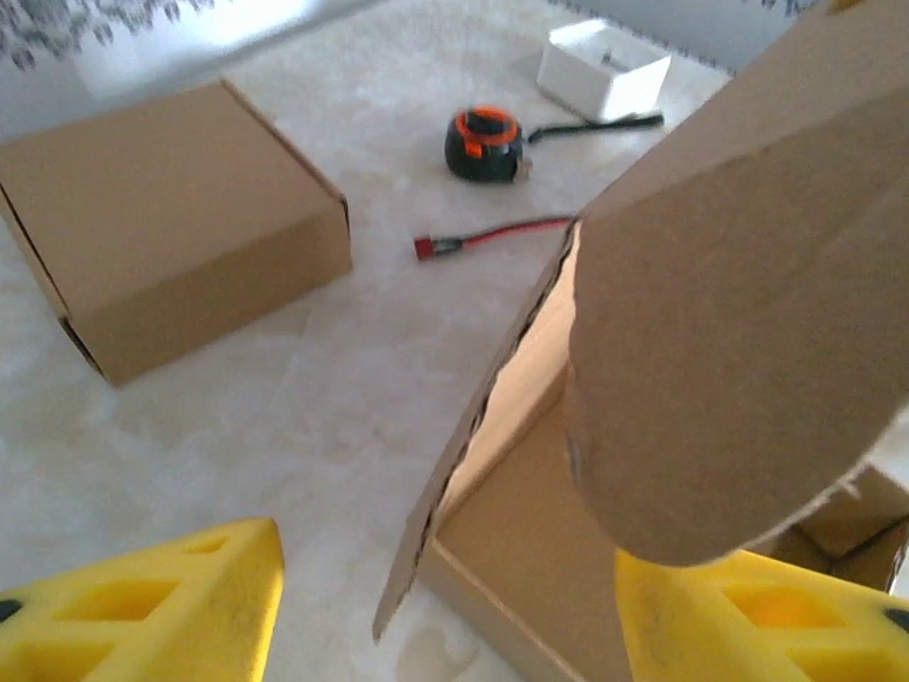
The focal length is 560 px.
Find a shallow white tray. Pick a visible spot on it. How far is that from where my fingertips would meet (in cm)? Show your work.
Where the fingertips would meet: pixel (449, 549), depth ≈ 9.4 cm
Shallow white tray: pixel (605, 68), depth ≈ 45.0 cm
Forward = object depth - fingertip depth = 45.0 - 9.4 = 35.6 cm
Right of the fingertips ≈ 13.0 cm
Down from the fingertips ≈ -25.9 cm
Total distance = sqrt(forward^2 + right^2 + down^2) = sqrt(35.6^2 + 13.0^2 + (-25.9)^2) = 45.9 cm
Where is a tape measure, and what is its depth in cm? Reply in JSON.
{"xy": [483, 142], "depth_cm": 38.4}
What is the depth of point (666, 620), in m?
0.074
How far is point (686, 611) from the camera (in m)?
0.068
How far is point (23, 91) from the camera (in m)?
0.398
